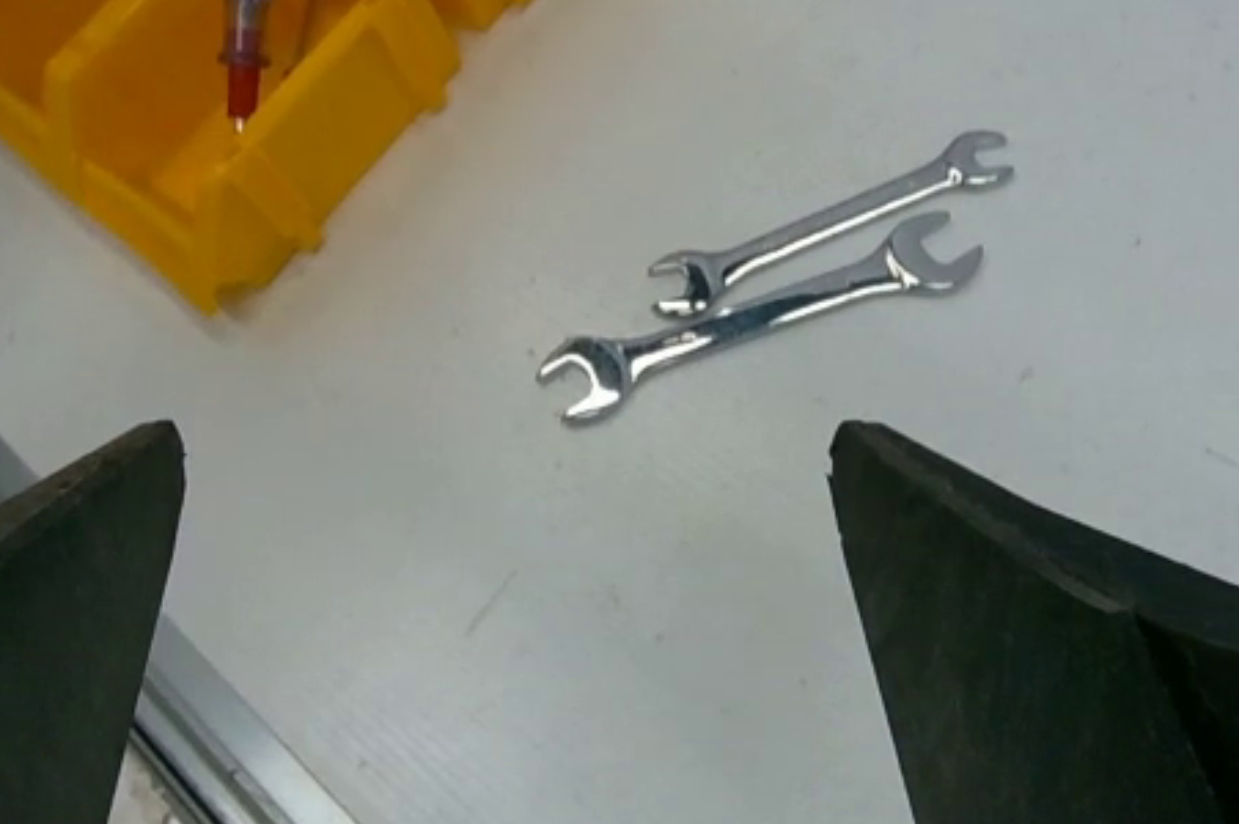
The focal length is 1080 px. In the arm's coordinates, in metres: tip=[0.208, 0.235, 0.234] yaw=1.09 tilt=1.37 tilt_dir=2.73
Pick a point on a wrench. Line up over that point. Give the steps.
Wrench: at (712, 270)
Spot straight below the gripper: (733, 711)
Error right in the picture ≈ 0.009 m
Error up in the picture ≈ 0.164 m
Picture right, in the arm's axes = (cos(yaw), sin(yaw)) = (cos(1.09), sin(1.09)) = (0.462, 0.887)
Picture up, in the arm's axes = (-sin(yaw), cos(yaw)) = (-0.887, 0.462)
Move = error right × picture right + error up × picture up = 0.009 × (0.462, 0.887) + 0.164 × (-0.887, 0.462) = (-0.141, 0.084) m
Goal = tip + move = (0.208, 0.235) + (-0.141, 0.084) = (0.067, 0.319) m
Length of the move = √((-0.141)² + 0.084²) = 0.164 m
Lined up already (within 0.02 m)? 0.164 ≥ 0.02, so no
